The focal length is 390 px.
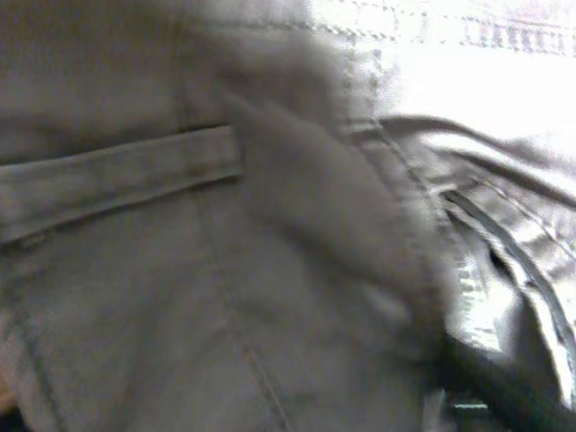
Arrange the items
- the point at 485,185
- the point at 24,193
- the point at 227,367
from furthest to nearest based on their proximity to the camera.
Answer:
the point at 485,185 → the point at 227,367 → the point at 24,193

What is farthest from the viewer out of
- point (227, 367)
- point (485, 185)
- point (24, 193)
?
point (485, 185)

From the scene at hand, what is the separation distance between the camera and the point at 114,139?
9.4 centimetres

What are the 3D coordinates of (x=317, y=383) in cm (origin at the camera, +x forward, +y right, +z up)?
(11.2, 0.8, -4.8)

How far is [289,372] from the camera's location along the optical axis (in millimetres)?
111

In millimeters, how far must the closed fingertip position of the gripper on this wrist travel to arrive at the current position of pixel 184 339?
27

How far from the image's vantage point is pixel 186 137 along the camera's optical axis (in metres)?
0.098

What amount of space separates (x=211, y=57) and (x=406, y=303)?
0.289 feet

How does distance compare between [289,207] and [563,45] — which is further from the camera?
[563,45]

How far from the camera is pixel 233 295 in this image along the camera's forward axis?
0.346 feet

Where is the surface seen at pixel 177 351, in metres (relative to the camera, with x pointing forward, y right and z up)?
(0.099, -0.028, -0.034)

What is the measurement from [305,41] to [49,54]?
64mm

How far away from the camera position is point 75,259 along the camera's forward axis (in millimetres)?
91

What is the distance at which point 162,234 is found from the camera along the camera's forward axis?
0.098 meters

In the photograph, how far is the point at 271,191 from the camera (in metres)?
0.108

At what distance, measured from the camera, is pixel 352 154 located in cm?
11.6

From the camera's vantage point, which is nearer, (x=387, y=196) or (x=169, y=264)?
(x=169, y=264)

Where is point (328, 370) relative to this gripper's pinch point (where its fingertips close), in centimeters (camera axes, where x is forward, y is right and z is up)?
(1.7, 1.2, -1.1)

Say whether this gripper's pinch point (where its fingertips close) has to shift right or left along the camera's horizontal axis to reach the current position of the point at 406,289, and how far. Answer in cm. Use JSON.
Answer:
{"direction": "right", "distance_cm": 3.6}

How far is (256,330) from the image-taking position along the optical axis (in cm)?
10.8

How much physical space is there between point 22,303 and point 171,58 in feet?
0.218

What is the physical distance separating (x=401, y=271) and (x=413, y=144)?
41mm

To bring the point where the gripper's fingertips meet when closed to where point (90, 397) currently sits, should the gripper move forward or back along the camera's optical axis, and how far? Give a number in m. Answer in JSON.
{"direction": "back", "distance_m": 0.023}

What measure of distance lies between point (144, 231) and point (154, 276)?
1.2cm

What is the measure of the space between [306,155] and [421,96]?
1.79 inches

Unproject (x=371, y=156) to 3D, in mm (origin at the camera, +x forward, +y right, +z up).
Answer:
(119, 26, 18)

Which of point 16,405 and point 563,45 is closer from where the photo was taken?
point 16,405
